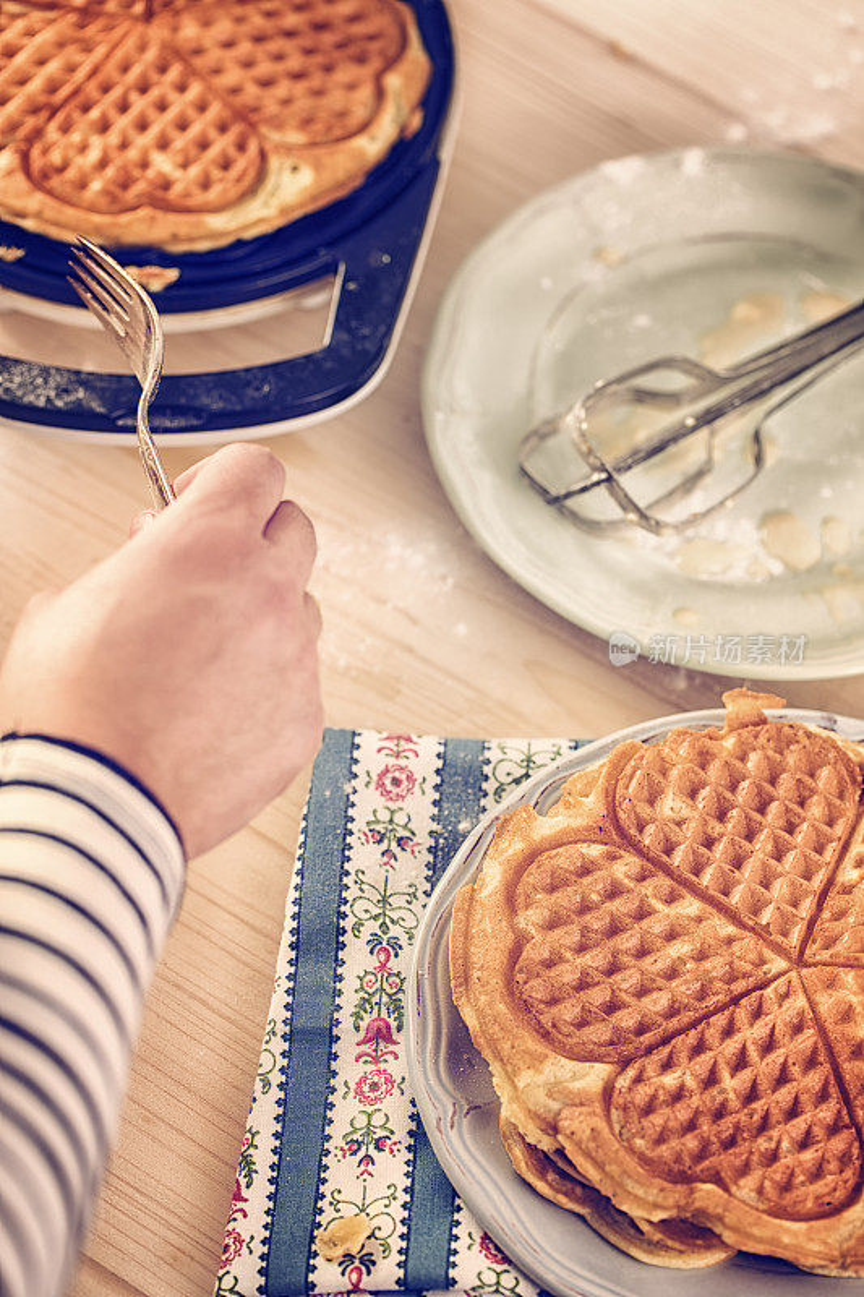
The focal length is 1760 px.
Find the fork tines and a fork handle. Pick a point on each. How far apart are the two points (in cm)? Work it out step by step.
Fork tines: pixel (101, 284), depth ≈ 61.0 cm
Fork handle: pixel (153, 459), depth ≈ 57.1 cm
Gap in the image plane ≈ 6.9 cm
Depth gap = 61.0 - 57.1 = 3.9 cm
Total distance = √(gap in the image plane² + depth gap²) = √(6.9² + 3.9²) = 7.9 cm
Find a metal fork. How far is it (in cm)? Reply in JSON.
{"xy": [128, 336], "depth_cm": 60.4}
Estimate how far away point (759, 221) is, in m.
0.722
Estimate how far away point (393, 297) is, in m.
0.656
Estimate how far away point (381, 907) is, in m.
0.597
